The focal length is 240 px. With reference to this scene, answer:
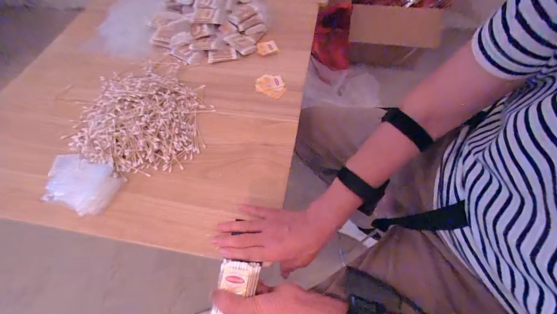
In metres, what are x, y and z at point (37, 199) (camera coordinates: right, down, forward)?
(-0.460, 0.080, 0.455)

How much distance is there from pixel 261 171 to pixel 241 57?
1.095 feet

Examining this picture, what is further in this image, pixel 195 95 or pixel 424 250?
pixel 195 95

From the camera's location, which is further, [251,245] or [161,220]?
[161,220]

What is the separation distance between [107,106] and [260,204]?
1.277 feet

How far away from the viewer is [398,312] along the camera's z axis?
12.11 inches

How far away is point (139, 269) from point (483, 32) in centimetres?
107.0

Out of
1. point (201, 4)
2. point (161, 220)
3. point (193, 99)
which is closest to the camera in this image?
point (161, 220)

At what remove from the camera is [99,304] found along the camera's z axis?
0.76m

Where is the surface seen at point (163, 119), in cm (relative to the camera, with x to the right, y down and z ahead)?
(-23.8, -7.7, 49.3)

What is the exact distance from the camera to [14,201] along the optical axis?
1.471 feet

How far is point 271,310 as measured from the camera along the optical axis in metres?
0.32

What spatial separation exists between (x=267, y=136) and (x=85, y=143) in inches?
14.43

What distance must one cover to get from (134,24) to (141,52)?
0.473 ft

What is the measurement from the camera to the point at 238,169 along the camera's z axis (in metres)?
0.47

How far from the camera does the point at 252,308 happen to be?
32.3 centimetres

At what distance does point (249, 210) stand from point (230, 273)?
0.10 m

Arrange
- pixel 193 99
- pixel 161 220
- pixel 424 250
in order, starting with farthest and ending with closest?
1. pixel 193 99
2. pixel 161 220
3. pixel 424 250

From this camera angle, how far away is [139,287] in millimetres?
826

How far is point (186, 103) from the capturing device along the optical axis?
0.55 meters

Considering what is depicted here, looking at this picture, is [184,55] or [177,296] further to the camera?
[177,296]

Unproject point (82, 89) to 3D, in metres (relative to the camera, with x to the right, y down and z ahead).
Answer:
(-0.485, -0.166, 0.591)

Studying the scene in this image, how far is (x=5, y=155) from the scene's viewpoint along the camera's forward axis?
49.1cm
